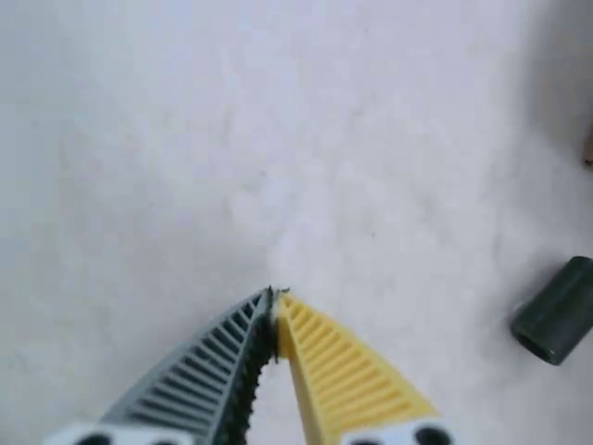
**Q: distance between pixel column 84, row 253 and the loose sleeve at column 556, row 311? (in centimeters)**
15.9cm

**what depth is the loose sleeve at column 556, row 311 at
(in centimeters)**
13.7cm

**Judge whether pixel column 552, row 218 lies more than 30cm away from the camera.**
no

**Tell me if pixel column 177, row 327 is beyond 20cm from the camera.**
no

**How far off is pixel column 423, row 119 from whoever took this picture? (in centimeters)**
15.5cm

